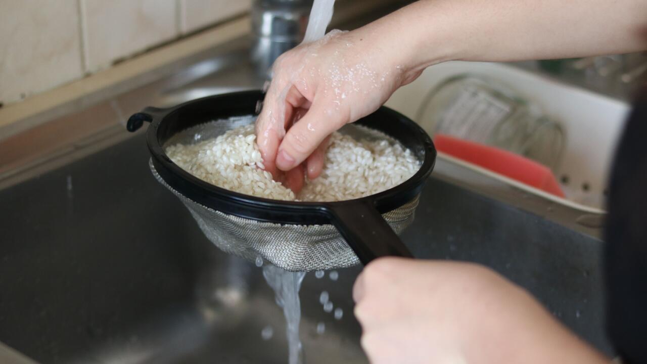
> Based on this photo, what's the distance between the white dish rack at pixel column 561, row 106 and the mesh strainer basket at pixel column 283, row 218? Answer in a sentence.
The real-world distance between the white dish rack at pixel column 561, row 106 and the mesh strainer basket at pixel column 283, row 218 is approximately 493 mm.
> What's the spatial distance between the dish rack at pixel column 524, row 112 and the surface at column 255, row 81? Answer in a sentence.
Measured point to point, the dish rack at pixel column 524, row 112 and the surface at column 255, row 81 are 275 mm apart.
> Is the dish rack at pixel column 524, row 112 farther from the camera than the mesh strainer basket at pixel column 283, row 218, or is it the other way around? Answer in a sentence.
Checking the dish rack at pixel column 524, row 112 against the mesh strainer basket at pixel column 283, row 218, the farther from the camera turns out to be the dish rack.
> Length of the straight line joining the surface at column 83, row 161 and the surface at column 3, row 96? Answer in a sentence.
Taking depth into account, the surface at column 83, row 161 and the surface at column 3, row 96 are 89 mm apart.
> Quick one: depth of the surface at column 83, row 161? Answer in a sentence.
The surface at column 83, row 161 sits 838 mm from the camera.
